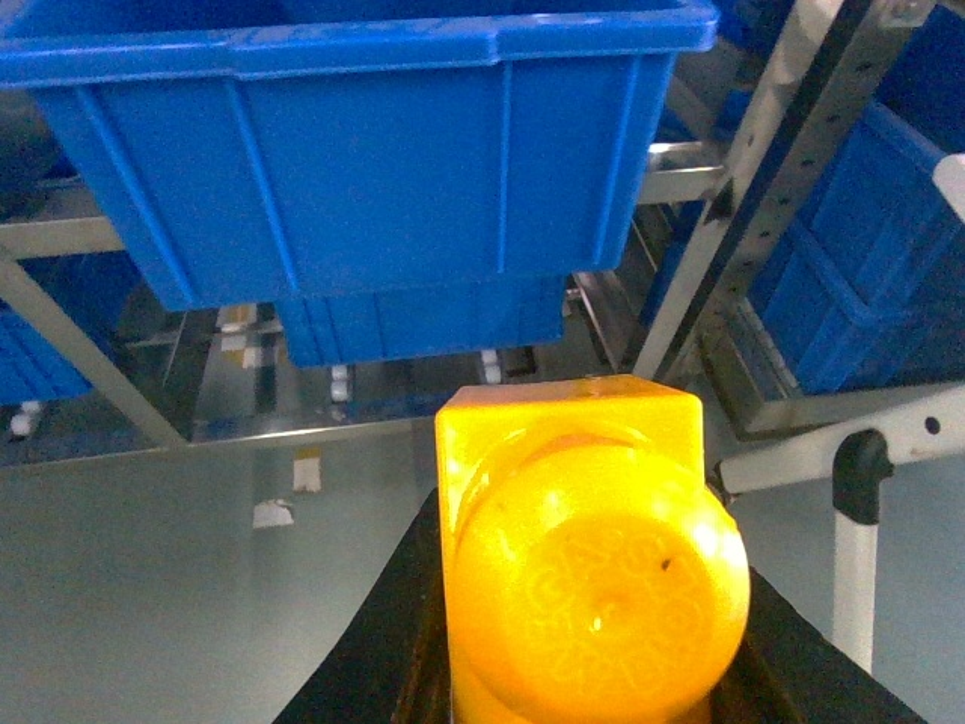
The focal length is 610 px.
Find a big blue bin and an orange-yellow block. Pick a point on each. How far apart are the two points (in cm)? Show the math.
Big blue bin: pixel (362, 150), depth ≈ 32.7 cm
Orange-yellow block: pixel (590, 557), depth ≈ 6.1 cm
Offset in the image plane ≈ 16.1 cm
Depth offset = 32.7 - 6.1 = 26.6 cm
Straight-line distance = √(offset in the image plane² + depth offset²) = √(16.1² + 26.6²) = 31.1 cm
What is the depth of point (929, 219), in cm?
56.9
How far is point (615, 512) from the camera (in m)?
0.061
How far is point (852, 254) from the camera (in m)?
0.684
